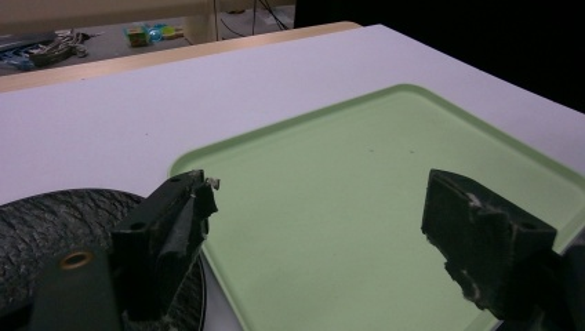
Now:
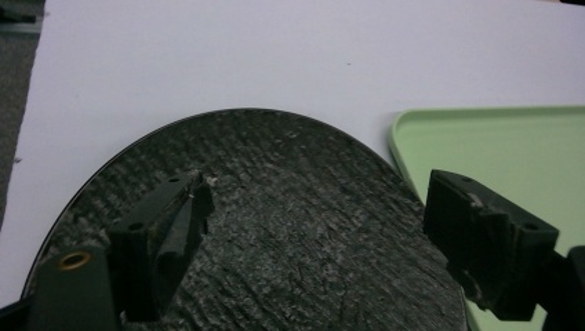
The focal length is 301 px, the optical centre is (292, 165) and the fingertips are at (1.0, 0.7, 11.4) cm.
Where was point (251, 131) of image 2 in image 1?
[21, 217]
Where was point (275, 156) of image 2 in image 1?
[47, 229]
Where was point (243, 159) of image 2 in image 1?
[14, 241]
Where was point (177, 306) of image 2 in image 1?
out of view
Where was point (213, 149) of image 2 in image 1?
out of view
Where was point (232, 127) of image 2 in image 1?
[1, 219]
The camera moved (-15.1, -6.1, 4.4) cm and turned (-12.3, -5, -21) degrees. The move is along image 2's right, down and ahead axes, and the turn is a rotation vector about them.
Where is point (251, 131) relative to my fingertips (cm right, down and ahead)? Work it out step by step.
Match in image 1: (21, 217)
Lens distortion: small
With the camera's turn undone = (21, 217) rotated by (12.3, 5, 21) degrees = (71, 61)
Disparity in x = 71 - 251 = -180 px
Pixels from centre = 71 - 292 = -221 px
Depth = (focal length * move right - pixels from centre * move ahead) / disparity = (301 * (-15.1) - (-221) * 4.4) / (-180) = (-4545.1 - (-972.4)) / (-180) = -3572.7 / (-180) = 19.8 cm
Right of the camera = (x - centre x) * depth / focal length = (251 - 292) * 19.8 / 301 = -2.7 cm
Down from the camera = (y - centre y) * depth / focal length = (131 - 165) * 19.8 / 301 = -2.2 cm
From the fingertips = (right, down, depth) - fingertips = (-2.7, -2.2, 19.8) - (1.0, 0.7, 11.4) = (-3.7, -2.9, 8.4) cm
Between the fingers? no
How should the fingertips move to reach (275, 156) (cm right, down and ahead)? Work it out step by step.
Match in image 1: (47, 229)
Lens distortion: small
With the camera's turn undone = (47, 229) rotated by (12.3, 5, 21) degrees = (91, 81)
Disparity in x = 91 - 275 = -184 px
Pixels from centre = 91 - 292 = -201 px
Depth = (focal length * move right - pixels from centre * move ahead) / disparity = (301 * (-15.1) - (-201) * 4.4) / (-184) = (-4545.1 - (-884.4)) / (-184) = -3660.7 / (-184) = 19.9 cm
Right of the camera = (x - centre x) * depth / focal length = (275 - 292) * 19.9 / 301 = -1.1 cm
Down from the camera = (y - centre y) * depth / focal length = (156 - 165) * 19.9 / 301 = -0.6 cm
From the fingertips = (right, down, depth) - fingertips = (-1.1, -0.6, 19.9) - (1.0, 0.7, 11.4) = (-2.1, -1.3, 8.5) cm
Between the fingers? no
